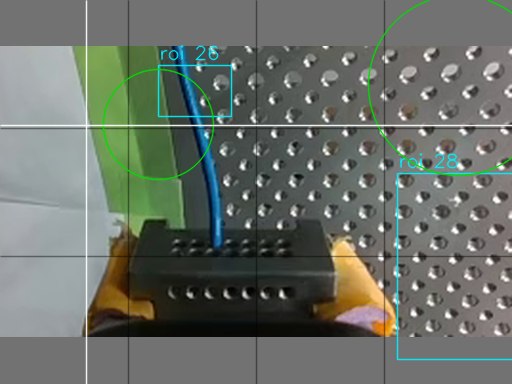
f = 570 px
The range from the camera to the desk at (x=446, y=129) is 12.3 in.
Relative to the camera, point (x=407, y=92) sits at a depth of 12.1 in.
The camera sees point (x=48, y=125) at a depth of 13.8 in.
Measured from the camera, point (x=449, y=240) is 13.5 in away.
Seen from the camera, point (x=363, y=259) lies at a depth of 14.1 in.
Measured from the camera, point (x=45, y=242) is 15.6 in away.
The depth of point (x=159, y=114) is 13.2 in.
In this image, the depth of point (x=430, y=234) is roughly 13.5 in.
